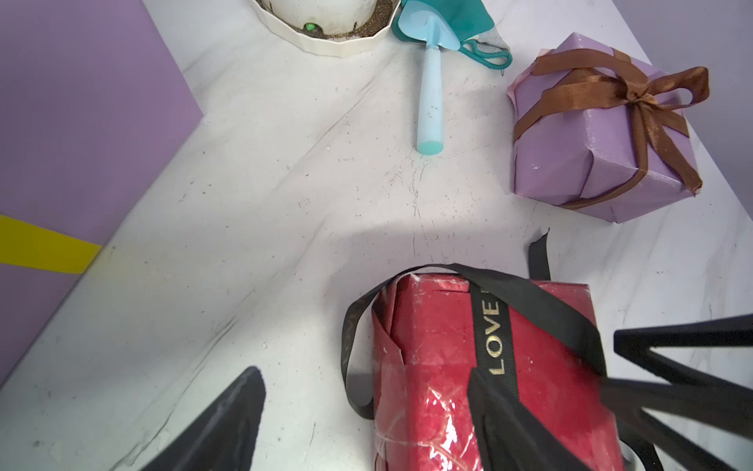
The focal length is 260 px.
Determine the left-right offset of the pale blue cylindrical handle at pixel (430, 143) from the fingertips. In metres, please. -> 0.057 metres right
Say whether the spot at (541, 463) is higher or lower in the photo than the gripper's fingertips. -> lower
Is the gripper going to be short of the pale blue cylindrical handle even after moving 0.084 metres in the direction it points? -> yes
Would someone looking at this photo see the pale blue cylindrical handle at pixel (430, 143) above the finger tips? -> yes
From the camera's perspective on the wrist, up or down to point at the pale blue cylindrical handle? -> up
